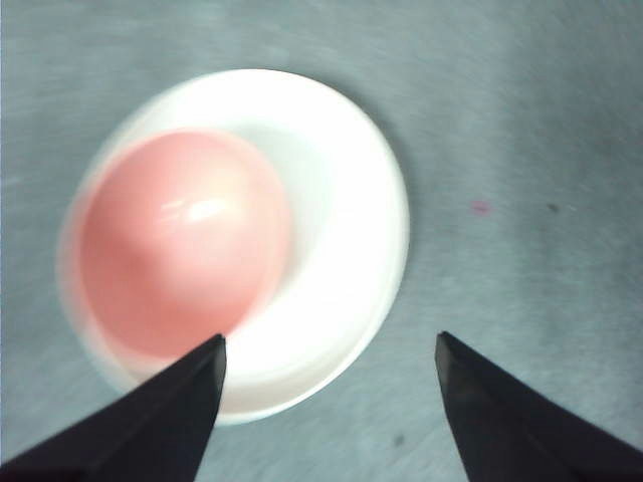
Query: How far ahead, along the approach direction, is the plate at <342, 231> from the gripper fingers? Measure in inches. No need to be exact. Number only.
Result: 6
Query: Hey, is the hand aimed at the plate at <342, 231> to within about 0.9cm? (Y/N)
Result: N.
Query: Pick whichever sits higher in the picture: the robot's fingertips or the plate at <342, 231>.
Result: The plate at <342, 231>.
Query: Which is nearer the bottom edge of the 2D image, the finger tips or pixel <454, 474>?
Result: Pixel <454, 474>.
